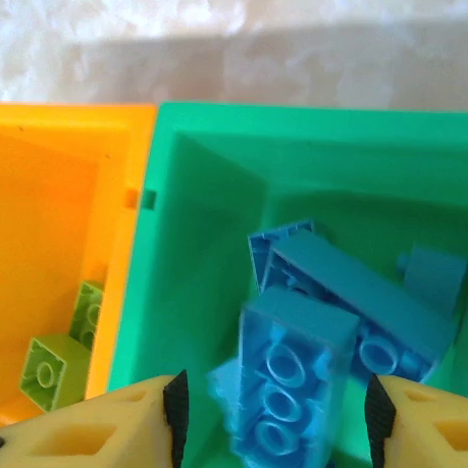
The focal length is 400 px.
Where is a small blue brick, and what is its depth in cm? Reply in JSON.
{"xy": [406, 336], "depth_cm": 12.1}
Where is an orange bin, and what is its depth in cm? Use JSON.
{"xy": [45, 177], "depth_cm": 22.2}
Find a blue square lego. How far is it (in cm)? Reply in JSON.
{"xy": [297, 341], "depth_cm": 12.5}
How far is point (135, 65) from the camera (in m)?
0.25
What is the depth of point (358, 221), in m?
0.19
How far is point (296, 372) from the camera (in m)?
0.13
